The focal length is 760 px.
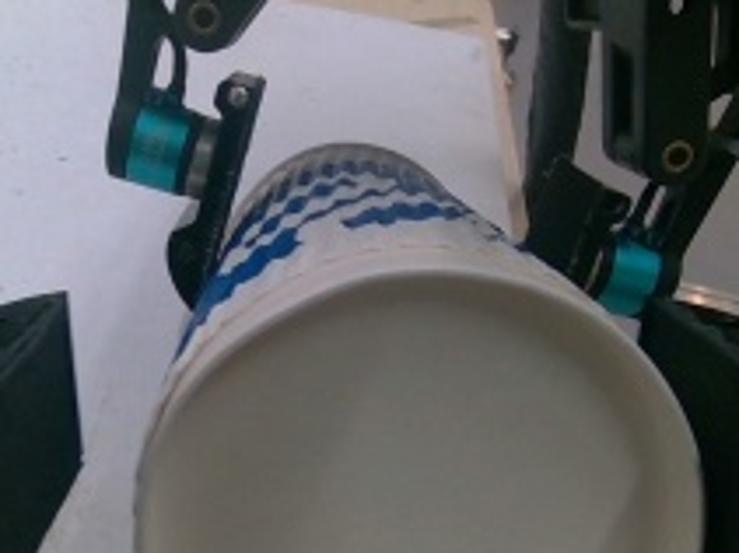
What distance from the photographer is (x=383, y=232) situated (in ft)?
0.243

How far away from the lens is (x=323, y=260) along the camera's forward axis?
0.070 m

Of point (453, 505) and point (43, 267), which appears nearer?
point (453, 505)

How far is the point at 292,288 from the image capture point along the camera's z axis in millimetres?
66

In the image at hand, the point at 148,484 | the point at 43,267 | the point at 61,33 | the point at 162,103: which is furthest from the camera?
the point at 61,33

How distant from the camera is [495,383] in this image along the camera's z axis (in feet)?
0.229

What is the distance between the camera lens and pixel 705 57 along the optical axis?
131 millimetres

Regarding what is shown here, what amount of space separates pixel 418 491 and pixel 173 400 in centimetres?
2.5

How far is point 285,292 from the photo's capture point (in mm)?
66

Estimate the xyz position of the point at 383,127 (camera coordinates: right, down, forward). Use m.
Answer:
(0.005, -0.073, 0.384)

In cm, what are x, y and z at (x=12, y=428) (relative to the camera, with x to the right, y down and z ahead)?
(-4.0, 1.7, 8.0)

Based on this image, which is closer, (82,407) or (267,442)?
(267,442)

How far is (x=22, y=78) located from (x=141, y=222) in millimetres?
119

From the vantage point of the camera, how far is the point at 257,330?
0.064m

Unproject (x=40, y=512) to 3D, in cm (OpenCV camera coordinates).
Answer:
(-4.1, 2.9, 8.8)

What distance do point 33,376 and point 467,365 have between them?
5.1cm

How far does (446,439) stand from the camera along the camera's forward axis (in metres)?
0.071

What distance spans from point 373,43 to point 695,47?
336mm

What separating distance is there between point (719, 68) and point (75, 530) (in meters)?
0.186

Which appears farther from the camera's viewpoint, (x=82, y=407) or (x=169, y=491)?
(x=82, y=407)

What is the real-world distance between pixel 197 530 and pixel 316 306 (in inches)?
0.95

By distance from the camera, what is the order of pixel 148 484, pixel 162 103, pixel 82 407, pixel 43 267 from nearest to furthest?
pixel 148 484 → pixel 162 103 → pixel 82 407 → pixel 43 267

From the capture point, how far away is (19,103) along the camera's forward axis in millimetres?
337
